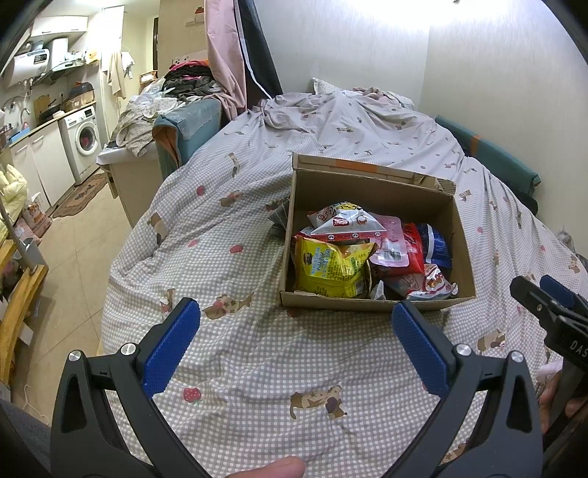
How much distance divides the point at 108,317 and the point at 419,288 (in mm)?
488

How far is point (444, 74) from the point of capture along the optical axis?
3.596 ft

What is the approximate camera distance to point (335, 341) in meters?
0.27

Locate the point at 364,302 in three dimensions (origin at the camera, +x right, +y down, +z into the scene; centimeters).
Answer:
(7.9, 7.6, 24.2)

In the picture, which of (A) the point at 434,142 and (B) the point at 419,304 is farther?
(A) the point at 434,142

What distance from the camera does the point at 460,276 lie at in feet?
0.93

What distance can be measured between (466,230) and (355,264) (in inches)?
16.57

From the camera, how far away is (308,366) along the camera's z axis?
0.24 meters

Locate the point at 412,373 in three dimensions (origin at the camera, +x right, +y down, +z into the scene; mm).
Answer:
(156, 183, 230)

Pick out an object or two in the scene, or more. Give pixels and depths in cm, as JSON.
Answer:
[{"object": "white-and-red pouch", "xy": [347, 226], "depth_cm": 28.4}, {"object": "box", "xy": [371, 191], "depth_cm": 34.4}, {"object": "yellow bag", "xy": [330, 270], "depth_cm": 25.4}]

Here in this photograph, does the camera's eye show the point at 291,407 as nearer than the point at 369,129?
Yes

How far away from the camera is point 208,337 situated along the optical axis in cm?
25.5

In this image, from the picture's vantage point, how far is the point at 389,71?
1303mm

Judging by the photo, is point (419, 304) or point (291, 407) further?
point (419, 304)

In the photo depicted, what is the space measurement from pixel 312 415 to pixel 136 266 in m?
0.37

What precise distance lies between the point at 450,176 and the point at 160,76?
1794 mm

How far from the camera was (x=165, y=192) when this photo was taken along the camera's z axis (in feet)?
1.35

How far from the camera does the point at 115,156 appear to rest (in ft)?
1.94
